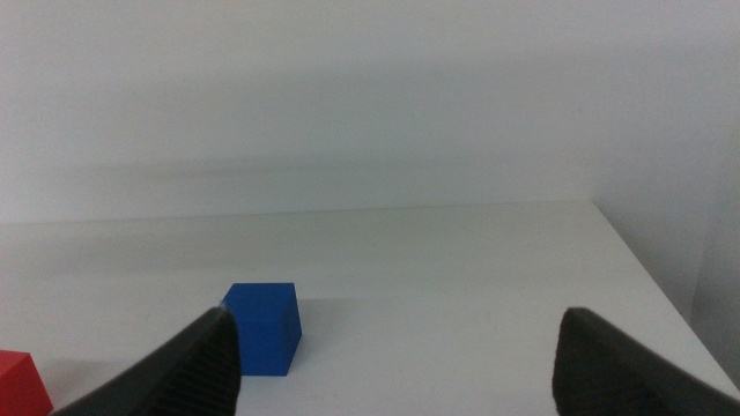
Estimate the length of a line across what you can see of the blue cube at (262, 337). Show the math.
Actual size ~ 7.0 cm
Edge pixels: (261, 283), (263, 376)
Size in the image = sqrt((263 - 261)**2 + (376 - 283)**2) = 93 px
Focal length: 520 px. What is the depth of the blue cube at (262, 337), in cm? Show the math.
Depth = focal length * actual size / size in the image = 520 * 7.0 / 93 = 39.1 cm
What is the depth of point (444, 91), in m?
0.594
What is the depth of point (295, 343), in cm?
41.4
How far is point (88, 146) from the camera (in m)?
0.653
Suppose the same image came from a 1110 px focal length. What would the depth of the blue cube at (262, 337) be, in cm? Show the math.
Depth = focal length * actual size / size in the image = 1110 * 7.0 / 93 = 83.5 cm
